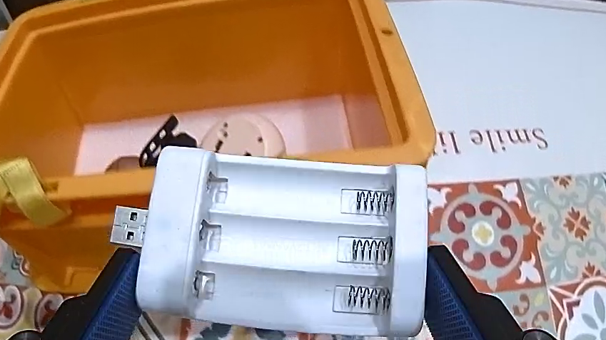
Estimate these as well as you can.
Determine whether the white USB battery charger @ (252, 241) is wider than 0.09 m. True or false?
false

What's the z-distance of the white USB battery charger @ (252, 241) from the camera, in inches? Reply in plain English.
The white USB battery charger @ (252, 241) sits 4 in from the camera.

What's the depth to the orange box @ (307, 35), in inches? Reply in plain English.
From the viewpoint of this photo, the orange box @ (307, 35) is 14 in away.

